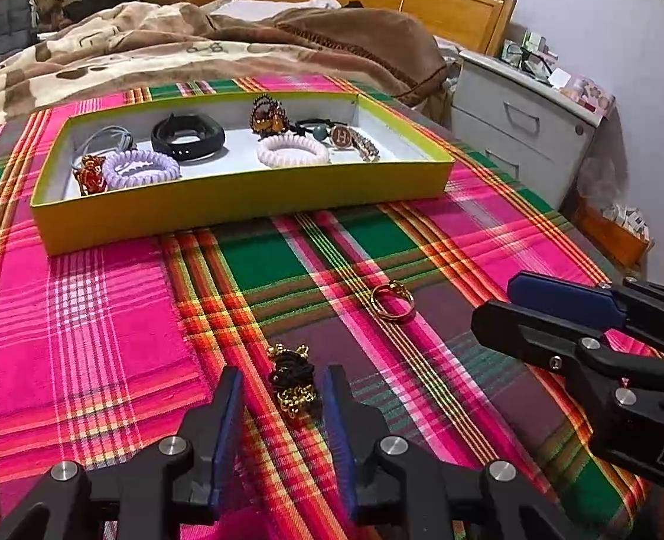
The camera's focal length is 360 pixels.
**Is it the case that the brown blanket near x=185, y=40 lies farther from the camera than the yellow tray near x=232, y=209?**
Yes

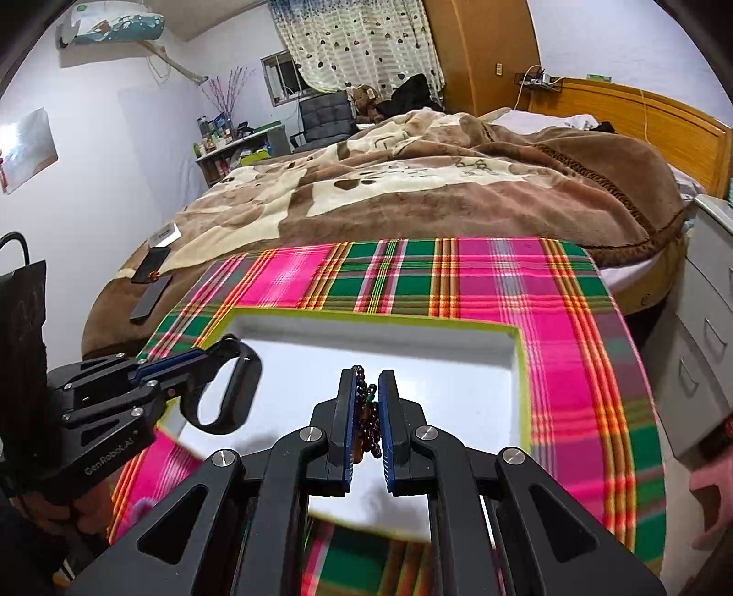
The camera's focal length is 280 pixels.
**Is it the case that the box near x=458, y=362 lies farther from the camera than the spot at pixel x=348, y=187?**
No

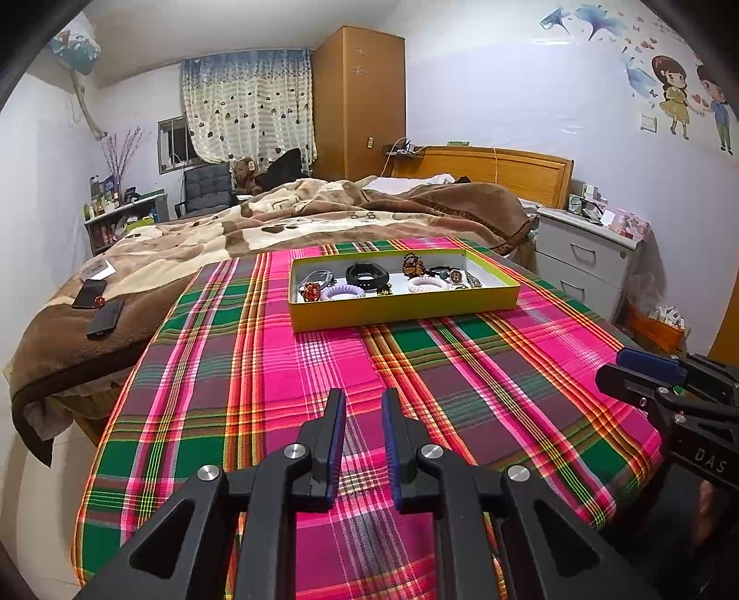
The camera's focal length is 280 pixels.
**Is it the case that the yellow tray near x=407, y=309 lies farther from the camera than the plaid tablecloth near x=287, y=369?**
Yes

